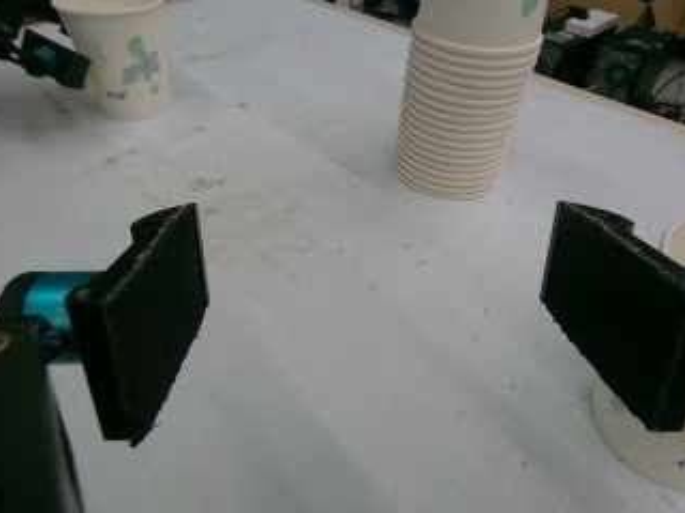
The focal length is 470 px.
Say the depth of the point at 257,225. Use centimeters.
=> 27.1
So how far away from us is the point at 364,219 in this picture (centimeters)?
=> 27.9
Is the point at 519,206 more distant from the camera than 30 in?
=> No
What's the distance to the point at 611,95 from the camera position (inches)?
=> 60.0
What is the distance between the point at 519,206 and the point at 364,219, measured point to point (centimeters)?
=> 10.0
